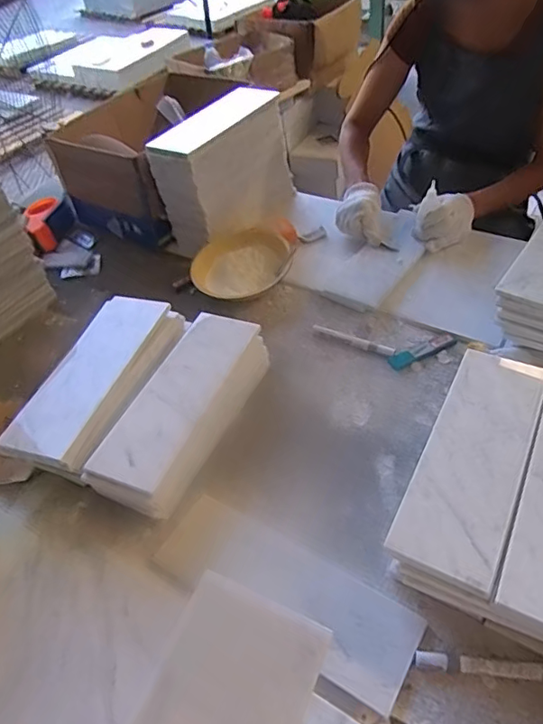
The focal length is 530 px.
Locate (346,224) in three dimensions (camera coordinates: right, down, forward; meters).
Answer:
(0.146, -0.266, 1.026)

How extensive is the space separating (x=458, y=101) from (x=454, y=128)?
0.051m

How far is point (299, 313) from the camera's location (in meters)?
0.928

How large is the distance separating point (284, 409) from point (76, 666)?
407mm

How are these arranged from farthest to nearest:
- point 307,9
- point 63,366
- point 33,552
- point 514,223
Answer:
point 307,9 > point 514,223 > point 63,366 > point 33,552

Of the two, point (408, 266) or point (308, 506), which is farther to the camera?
point (408, 266)

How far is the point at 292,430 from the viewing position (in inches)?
30.00

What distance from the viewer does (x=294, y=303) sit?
3.115ft

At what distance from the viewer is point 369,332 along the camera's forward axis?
876 mm

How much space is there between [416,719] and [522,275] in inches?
22.03

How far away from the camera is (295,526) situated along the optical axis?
0.652m

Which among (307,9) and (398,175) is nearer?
(398,175)

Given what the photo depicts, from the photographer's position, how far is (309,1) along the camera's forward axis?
2.086 metres

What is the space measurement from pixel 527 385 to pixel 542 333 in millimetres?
134

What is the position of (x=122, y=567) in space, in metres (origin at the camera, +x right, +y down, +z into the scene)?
(-0.179, 0.246, 0.640)

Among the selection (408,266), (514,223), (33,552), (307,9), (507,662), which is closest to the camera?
(507,662)

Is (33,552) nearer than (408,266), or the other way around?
(33,552)

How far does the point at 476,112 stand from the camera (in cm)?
105.1

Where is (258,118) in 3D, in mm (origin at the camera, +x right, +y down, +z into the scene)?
(-25, -471, 1026)

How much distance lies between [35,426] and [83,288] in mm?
454

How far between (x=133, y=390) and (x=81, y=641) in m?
0.314

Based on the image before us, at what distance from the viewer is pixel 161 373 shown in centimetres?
74.6

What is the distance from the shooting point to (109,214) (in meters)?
1.177
